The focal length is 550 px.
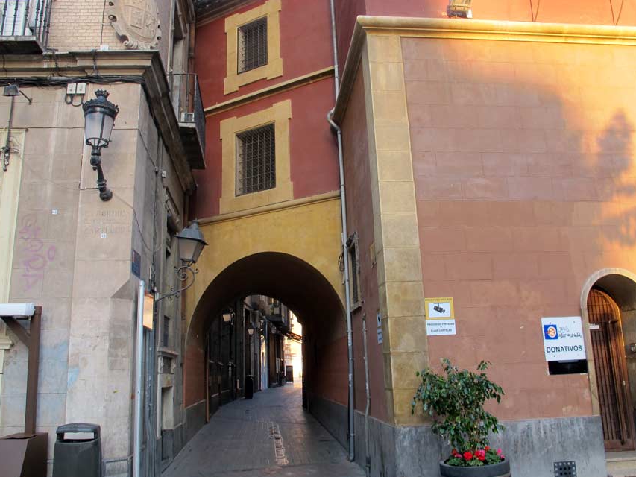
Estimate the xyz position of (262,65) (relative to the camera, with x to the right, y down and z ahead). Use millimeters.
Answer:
(-1265, -3902, 12373)

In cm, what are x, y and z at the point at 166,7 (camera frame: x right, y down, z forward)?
(-275, -419, 988)

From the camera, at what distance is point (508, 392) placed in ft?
23.5

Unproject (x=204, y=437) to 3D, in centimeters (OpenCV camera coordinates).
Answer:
(-263, 463, 1279)

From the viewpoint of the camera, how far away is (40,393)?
642 centimetres

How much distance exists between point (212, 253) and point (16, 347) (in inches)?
208

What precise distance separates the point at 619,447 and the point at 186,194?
362 inches

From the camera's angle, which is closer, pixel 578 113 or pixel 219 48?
pixel 578 113

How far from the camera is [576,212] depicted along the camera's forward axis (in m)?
7.89

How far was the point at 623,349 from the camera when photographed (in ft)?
26.9

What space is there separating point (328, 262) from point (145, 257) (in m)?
3.92

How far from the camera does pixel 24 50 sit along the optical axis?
283 inches

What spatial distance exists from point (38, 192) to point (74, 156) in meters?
0.65

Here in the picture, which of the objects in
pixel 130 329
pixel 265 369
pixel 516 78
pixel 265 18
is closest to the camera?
pixel 130 329

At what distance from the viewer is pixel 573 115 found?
8301 millimetres

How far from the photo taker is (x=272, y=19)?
492 inches

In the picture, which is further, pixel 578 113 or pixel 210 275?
pixel 210 275

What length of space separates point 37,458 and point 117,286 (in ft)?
6.74

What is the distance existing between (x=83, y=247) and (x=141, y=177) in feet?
4.10

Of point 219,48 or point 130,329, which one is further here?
point 219,48

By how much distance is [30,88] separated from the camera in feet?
24.2

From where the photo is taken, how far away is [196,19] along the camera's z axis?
1340 cm

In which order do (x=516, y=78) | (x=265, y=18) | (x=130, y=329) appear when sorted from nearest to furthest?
(x=130, y=329) < (x=516, y=78) < (x=265, y=18)
